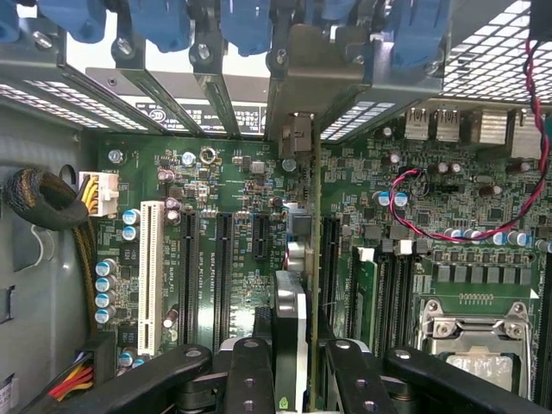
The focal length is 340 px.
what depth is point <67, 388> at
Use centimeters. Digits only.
16.3

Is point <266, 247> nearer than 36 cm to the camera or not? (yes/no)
yes

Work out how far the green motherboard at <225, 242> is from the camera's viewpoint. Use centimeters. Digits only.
19.9

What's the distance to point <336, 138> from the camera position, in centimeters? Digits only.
18.3

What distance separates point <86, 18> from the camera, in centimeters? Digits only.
7.7

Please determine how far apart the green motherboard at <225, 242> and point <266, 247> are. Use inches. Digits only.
0.9

